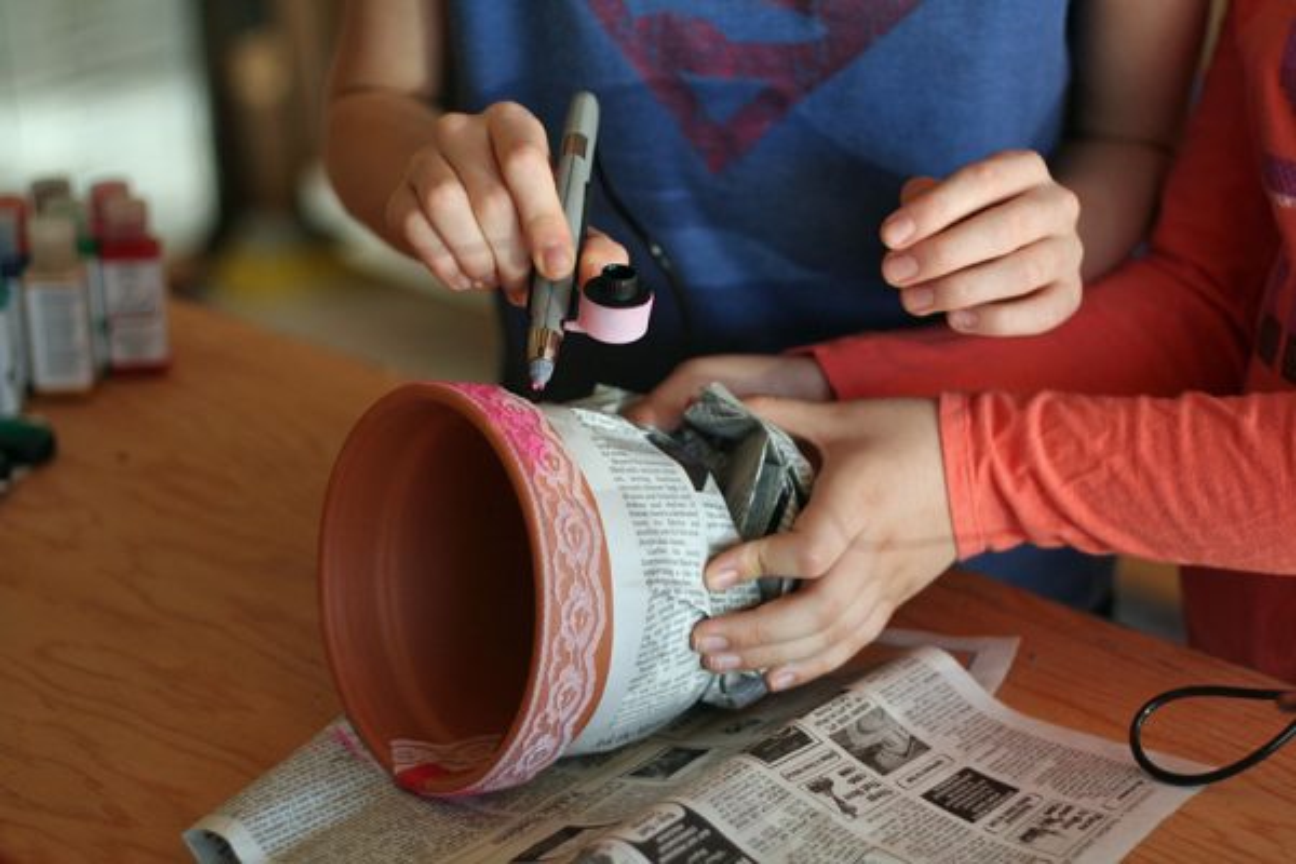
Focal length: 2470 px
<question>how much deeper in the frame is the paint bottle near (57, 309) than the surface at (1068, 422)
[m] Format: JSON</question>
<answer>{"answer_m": 0.28}</answer>
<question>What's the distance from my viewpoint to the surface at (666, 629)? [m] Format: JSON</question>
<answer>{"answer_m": 1.18}</answer>
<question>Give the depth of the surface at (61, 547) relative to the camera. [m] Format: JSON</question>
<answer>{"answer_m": 1.40}</answer>
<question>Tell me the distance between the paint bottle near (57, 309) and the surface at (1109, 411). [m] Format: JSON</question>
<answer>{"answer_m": 0.67}</answer>
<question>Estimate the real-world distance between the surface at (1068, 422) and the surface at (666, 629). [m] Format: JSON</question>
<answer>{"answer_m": 0.25}</answer>
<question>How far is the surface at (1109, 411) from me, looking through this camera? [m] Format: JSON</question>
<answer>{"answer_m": 1.27}</answer>
